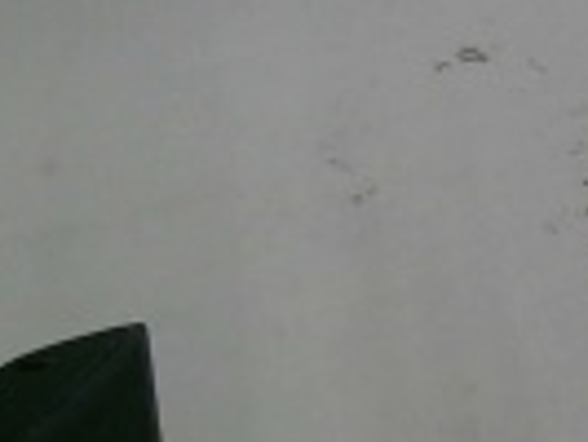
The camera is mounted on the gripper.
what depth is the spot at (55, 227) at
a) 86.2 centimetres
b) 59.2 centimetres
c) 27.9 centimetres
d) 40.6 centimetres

c

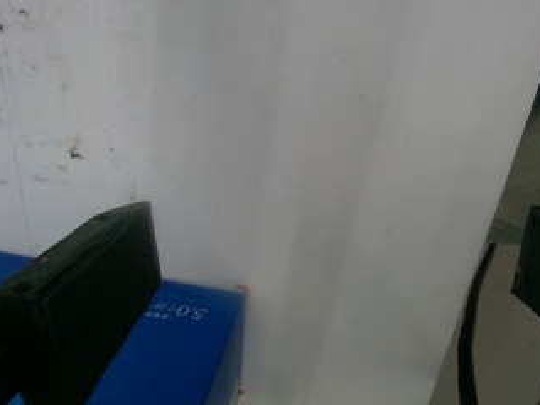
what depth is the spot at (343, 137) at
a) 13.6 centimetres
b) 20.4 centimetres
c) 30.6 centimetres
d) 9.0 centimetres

b

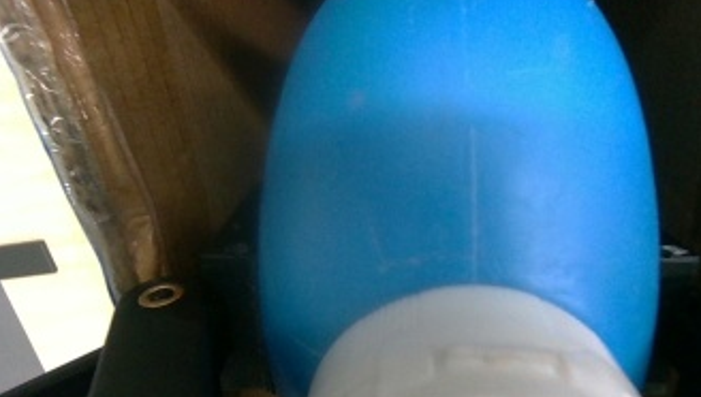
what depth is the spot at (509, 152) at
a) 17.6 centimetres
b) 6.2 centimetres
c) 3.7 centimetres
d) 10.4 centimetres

b

